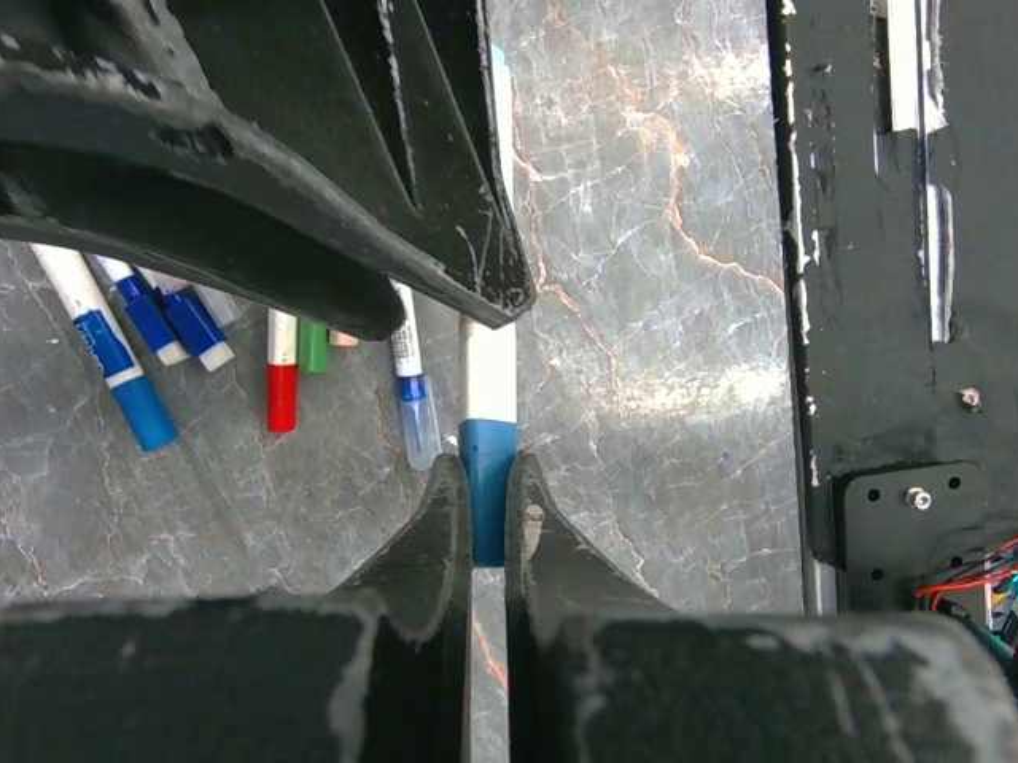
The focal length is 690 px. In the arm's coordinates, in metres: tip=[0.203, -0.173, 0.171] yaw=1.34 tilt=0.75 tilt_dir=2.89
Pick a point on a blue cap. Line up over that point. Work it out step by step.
Blue cap: pixel (147, 417)
Where the gripper would land: (488, 378)
Offset right in the picture ≈ -0.145 m
Offset up in the picture ≈ -0.012 m
Picture right, in the arm's axes = (cos(yaw), sin(yaw)) = (cos(1.34), sin(1.34)) = (0.229, 0.973)
Picture up, in the arm's axes = (-sin(yaw), cos(yaw)) = (-0.973, 0.229)
Move = offset right * picture right + offset up * picture up = -0.145 * (0.229, 0.973) + (-0.012) * (-0.973, 0.229) = (-0.022, -0.144) m
New position = tip + move = (0.203, -0.173) + (-0.022, -0.144) = (0.181, -0.317) m
Length of the move = sqrt((-0.022)^2 + (-0.144)^2) = 0.146 m
Lined up before the move (within 0.02 m)? 0.146 >= 0.02, so no
